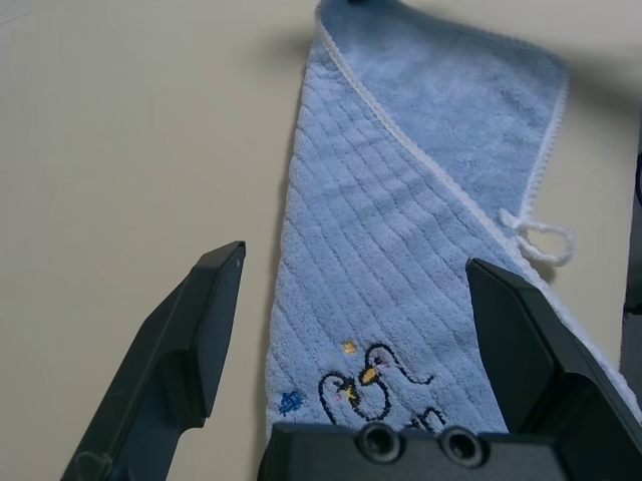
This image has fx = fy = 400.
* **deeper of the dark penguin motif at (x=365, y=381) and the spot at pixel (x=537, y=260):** spot at pixel (x=537, y=260)
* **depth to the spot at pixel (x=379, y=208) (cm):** 28
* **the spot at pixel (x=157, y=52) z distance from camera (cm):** 36
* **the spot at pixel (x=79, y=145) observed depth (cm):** 31
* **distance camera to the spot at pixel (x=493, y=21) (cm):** 38
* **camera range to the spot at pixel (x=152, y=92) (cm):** 34
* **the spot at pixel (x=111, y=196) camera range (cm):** 30
